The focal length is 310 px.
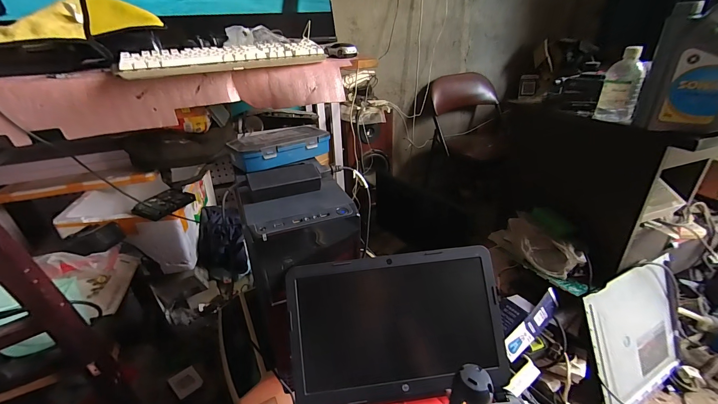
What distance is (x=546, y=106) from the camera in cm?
85.0

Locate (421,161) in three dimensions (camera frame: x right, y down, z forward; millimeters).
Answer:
(327, -211, 1617)

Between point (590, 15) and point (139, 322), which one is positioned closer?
point (139, 322)

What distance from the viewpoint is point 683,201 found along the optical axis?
0.66 meters

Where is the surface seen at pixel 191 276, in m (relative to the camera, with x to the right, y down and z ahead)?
(-0.585, 0.261, 1.081)

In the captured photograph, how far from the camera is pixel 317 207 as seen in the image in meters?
0.52

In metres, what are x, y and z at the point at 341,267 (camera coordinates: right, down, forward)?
(-0.028, 0.109, 0.508)

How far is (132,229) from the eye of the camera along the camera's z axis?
922 millimetres

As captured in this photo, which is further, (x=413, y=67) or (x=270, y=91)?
(x=413, y=67)

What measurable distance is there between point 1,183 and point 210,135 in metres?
0.72

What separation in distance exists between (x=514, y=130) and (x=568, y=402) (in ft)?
2.45

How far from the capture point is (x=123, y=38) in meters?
0.67

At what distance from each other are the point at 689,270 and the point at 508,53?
105.1cm

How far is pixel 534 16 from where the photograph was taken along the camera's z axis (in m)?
1.24

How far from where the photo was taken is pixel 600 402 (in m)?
0.70

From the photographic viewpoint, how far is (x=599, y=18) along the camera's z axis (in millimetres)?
1017

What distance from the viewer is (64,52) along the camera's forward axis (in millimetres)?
633

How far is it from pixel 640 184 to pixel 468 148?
882 millimetres

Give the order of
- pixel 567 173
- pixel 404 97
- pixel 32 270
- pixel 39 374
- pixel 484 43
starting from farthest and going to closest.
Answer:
pixel 404 97, pixel 484 43, pixel 567 173, pixel 39 374, pixel 32 270

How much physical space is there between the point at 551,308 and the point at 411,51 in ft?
3.71

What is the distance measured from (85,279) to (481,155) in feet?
4.76

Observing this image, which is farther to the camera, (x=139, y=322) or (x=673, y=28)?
(x=139, y=322)

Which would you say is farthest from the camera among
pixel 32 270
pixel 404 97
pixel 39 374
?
pixel 404 97
